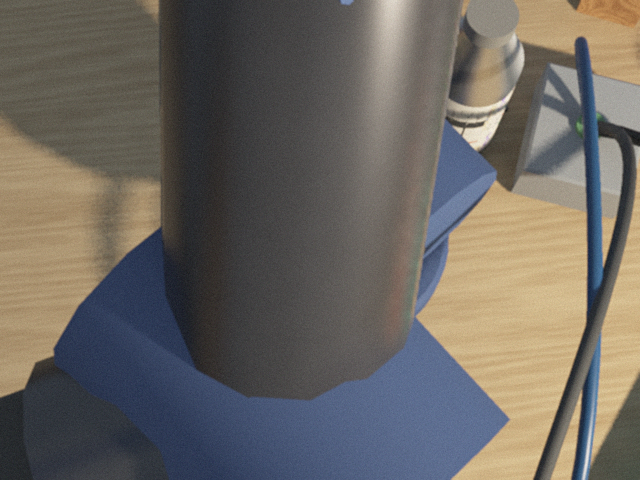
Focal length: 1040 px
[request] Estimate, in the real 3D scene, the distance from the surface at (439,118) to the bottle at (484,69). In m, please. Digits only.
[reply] 0.364
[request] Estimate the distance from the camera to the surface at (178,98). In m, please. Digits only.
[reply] 0.251
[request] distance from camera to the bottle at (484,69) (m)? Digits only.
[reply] 0.610
